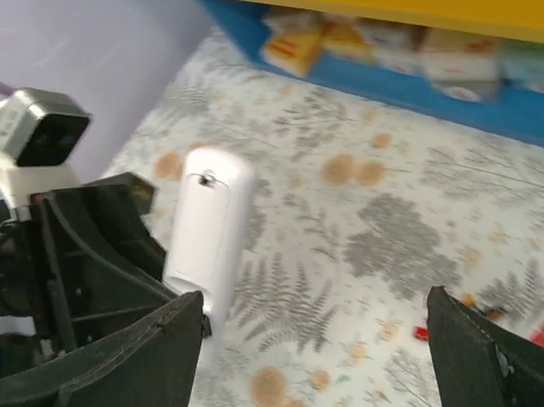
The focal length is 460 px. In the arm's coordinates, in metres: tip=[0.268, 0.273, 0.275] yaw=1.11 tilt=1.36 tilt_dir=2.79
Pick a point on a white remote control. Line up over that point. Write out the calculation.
White remote control: pixel (218, 184)
Where the gripper would land: (474, 400)
Error right in the picture ≈ -0.083 m
Error up in the picture ≈ 0.094 m
Picture right, in the arm's axes = (cos(yaw), sin(yaw)) = (cos(1.11), sin(1.11)) = (0.445, 0.896)
Picture up, in the arm's axes = (-sin(yaw), cos(yaw)) = (-0.896, 0.445)
Move = error right * picture right + error up * picture up = -0.083 * (0.445, 0.896) + 0.094 * (-0.896, 0.445) = (-0.121, -0.033) m
Target = tip + move = (0.268, 0.273) + (-0.121, -0.033) = (0.147, 0.240) m
Distance to move = sqrt((-0.121)^2 + (-0.033)^2) = 0.125 m
Lined up before moving (within 0.02 m)? 0.125 >= 0.02, so no
